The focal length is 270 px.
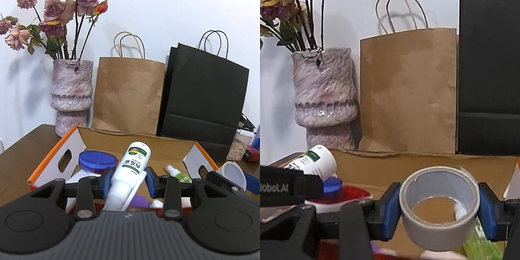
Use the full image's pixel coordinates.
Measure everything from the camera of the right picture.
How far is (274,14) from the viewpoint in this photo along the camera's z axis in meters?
0.42

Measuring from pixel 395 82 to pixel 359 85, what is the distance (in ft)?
0.38

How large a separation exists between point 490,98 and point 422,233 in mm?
315

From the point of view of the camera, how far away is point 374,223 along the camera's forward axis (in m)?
0.10

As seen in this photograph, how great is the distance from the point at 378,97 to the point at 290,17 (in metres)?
0.23

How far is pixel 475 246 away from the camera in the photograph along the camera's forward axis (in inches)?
9.46

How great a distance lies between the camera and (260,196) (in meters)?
0.10

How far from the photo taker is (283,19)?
43.9cm

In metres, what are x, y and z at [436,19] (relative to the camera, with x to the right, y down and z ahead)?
(0.084, -0.213, 0.492)

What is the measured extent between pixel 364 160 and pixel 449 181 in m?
0.31

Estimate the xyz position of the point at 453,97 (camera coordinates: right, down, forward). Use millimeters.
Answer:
(105, -55, 442)

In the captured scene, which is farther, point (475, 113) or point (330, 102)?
point (330, 102)

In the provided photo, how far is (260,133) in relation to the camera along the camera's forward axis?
78.2 cm

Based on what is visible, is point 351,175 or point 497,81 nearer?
point 497,81

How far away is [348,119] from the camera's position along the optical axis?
20.85 inches

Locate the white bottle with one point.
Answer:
(316,160)

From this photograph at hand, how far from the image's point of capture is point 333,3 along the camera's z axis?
0.58 meters

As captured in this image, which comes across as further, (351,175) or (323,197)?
(351,175)
